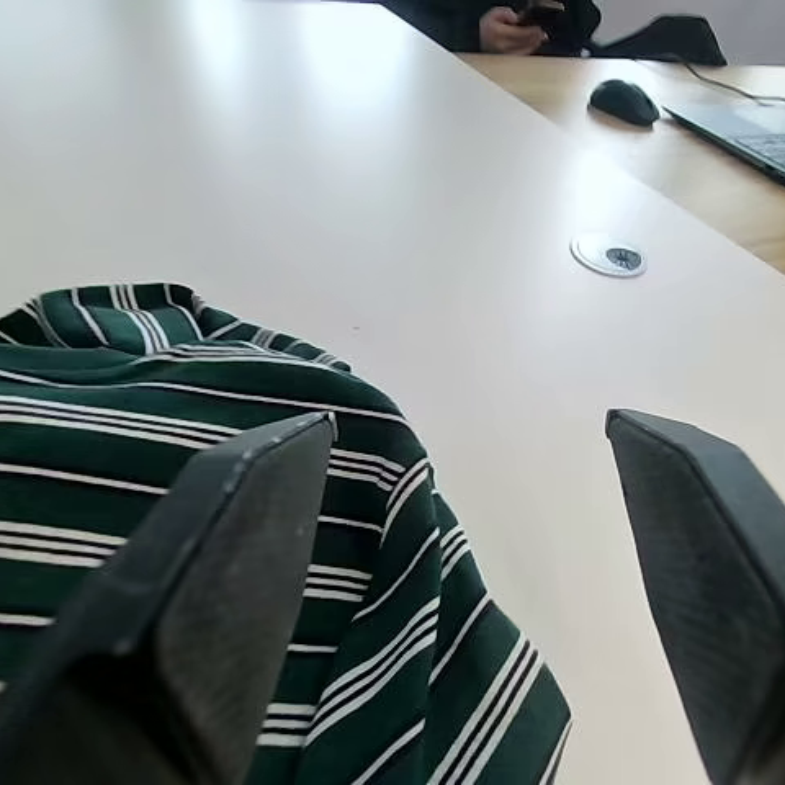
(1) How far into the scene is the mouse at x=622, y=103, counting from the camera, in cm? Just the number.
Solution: 61.1
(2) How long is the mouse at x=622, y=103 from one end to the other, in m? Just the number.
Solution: 0.088
